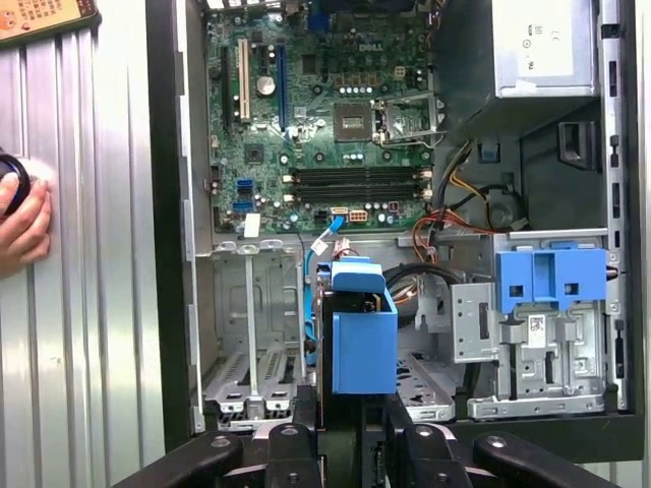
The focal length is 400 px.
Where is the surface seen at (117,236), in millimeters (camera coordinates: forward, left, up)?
(455, 237, 15)

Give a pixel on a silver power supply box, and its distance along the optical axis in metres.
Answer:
[544, 46], 0.307 metres

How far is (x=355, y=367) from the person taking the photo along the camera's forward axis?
120 millimetres

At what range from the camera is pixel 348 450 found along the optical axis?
129 mm

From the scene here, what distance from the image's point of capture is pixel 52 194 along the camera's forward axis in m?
0.45

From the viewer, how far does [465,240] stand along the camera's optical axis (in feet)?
1.18

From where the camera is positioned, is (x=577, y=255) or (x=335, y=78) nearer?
(x=577, y=255)

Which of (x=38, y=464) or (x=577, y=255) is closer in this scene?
(x=577, y=255)

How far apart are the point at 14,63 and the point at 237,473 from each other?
549 millimetres

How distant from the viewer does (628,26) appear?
0.30 metres

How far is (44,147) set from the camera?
0.45 metres

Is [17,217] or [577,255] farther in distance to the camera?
[17,217]

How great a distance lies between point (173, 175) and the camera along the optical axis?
0.28 m

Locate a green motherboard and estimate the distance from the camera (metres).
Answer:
(326, 122), 0.441 metres

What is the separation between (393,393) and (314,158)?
342 millimetres

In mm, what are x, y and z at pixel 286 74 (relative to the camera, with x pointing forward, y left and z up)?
(436, 43, 190)

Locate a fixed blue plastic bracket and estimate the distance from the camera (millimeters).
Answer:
[554, 280], 297 millimeters

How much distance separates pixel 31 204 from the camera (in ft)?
1.38

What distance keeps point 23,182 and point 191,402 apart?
0.32 meters

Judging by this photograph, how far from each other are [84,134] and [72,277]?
16.2 centimetres
